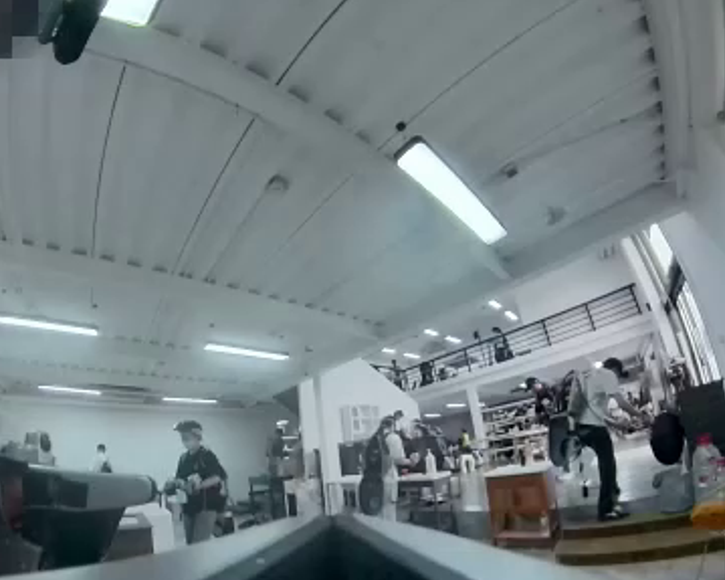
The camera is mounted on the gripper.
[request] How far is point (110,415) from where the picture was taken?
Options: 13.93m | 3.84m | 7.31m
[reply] 3.84m
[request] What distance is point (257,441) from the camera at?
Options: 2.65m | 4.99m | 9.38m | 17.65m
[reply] 4.99m
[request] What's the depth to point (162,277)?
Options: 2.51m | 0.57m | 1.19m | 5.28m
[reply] 2.51m
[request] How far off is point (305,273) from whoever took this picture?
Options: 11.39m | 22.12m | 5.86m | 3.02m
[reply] 3.02m
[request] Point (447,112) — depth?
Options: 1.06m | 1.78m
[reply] 1.78m
